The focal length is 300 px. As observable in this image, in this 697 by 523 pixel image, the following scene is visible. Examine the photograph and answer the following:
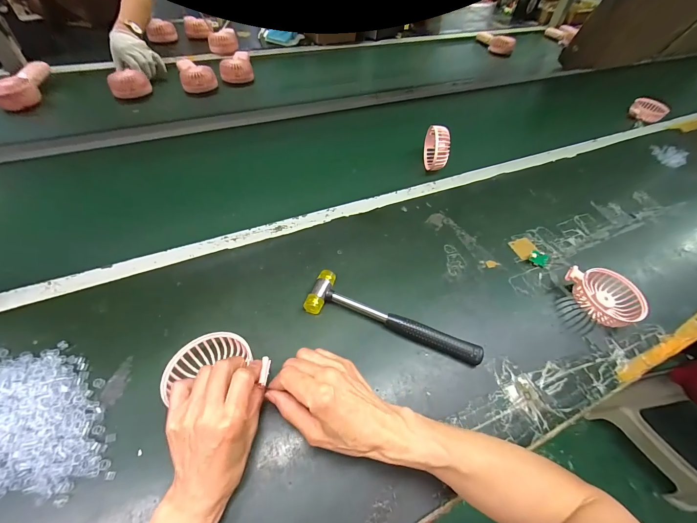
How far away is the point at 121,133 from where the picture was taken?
2.232ft

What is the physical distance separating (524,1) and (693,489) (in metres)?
1.89

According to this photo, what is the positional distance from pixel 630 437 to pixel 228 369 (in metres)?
1.23

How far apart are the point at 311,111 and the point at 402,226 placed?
0.50 m

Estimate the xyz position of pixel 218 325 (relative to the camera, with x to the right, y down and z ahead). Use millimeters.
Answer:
(-170, 83, 390)

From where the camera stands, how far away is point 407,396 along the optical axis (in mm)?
360

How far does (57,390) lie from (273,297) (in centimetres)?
24.5

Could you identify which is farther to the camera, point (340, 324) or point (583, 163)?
point (583, 163)

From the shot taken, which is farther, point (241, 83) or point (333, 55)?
point (333, 55)

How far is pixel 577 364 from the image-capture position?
1.332 ft

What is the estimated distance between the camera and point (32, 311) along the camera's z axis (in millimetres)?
382

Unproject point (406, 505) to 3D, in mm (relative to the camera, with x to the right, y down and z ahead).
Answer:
(60, 248, 305)

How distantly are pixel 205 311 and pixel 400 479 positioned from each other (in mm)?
307

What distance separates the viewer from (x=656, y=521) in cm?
92.9

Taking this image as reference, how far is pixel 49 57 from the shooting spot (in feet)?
3.15

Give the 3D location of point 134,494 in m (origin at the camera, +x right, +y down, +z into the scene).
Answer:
(-0.206, 0.224, 0.287)

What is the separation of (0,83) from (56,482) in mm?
879

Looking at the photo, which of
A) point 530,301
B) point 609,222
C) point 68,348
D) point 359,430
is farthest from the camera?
point 609,222

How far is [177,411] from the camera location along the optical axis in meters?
0.27

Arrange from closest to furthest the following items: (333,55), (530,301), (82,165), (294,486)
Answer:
(294,486), (530,301), (82,165), (333,55)

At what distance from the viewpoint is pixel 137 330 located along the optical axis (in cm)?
37.4

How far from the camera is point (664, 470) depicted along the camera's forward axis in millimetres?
859
